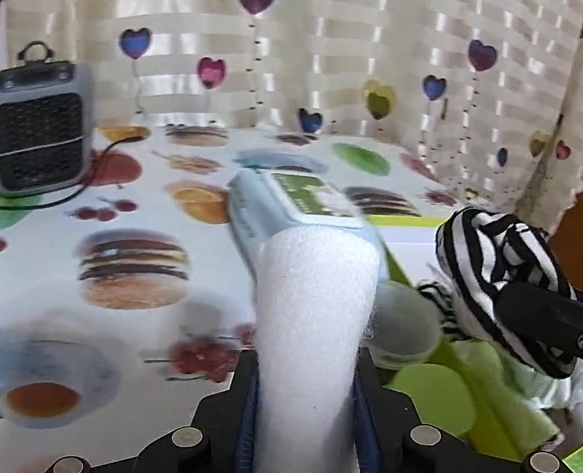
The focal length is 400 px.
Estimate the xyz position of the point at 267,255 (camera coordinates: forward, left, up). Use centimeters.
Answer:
(13.6, 0.8, -0.7)

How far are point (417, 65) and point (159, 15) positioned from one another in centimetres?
42.8

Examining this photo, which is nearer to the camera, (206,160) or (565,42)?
(206,160)

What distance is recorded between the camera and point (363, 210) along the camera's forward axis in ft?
1.544

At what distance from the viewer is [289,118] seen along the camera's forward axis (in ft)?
2.163

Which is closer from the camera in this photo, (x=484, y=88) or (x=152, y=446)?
(x=152, y=446)

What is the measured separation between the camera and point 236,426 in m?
0.082

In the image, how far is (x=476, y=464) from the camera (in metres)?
0.063

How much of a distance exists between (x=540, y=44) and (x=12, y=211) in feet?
3.149

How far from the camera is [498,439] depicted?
0.677 feet

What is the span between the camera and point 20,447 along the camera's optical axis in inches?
6.50

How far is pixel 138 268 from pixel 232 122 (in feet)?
1.246

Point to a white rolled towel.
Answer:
[312,329]

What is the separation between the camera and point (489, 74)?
0.696 metres

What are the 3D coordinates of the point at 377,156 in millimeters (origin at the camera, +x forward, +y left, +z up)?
(612, -135, 128)

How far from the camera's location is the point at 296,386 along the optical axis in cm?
9.5

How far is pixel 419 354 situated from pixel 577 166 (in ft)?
2.920
